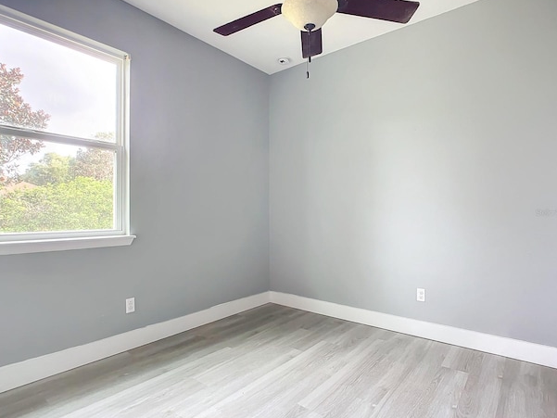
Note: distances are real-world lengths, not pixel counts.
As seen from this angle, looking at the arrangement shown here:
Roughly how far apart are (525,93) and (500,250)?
1.18 meters

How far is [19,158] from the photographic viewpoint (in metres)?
2.02

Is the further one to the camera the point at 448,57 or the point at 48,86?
the point at 448,57

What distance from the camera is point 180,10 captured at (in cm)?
266

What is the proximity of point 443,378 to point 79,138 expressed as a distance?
299 cm

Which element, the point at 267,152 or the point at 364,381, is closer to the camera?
the point at 364,381

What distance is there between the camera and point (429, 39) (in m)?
2.82

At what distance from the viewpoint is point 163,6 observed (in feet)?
8.53

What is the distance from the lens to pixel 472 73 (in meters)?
2.63

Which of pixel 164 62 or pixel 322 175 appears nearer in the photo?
pixel 164 62

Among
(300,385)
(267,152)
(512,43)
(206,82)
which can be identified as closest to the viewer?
(300,385)

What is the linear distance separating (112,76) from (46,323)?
1855 mm

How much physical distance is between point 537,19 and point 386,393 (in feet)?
9.13

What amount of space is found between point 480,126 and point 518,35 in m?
0.68

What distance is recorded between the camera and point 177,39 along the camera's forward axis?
293 cm

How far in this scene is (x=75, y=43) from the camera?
2304 millimetres

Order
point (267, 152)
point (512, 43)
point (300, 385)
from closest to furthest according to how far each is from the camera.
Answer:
point (300, 385) → point (512, 43) → point (267, 152)

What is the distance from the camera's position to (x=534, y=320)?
7.78ft

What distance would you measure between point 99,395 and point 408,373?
196 centimetres

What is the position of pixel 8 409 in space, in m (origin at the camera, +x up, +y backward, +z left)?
(-1.10, -1.75, 1.48)

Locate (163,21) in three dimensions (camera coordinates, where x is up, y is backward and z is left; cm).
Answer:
(162, -281, 100)

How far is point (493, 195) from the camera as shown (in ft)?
8.28

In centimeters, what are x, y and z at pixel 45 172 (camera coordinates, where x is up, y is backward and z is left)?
(24, -214, 155)
